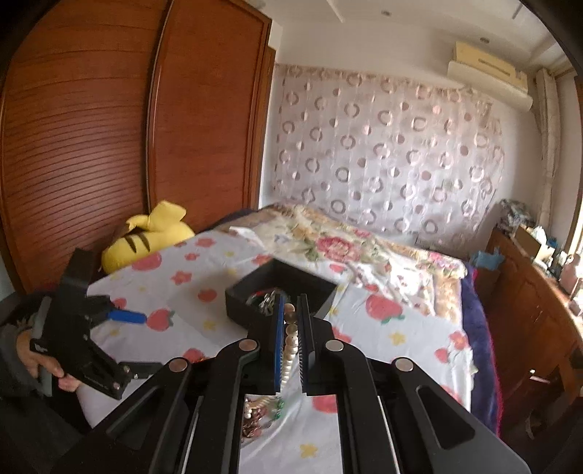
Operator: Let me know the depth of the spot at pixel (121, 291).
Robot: 33.5 cm.
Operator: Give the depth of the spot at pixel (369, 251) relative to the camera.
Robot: 121.7 cm.
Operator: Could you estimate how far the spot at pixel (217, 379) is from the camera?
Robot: 6.0 cm.
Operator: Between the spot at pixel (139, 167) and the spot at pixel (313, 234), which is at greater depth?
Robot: The spot at pixel (313, 234).
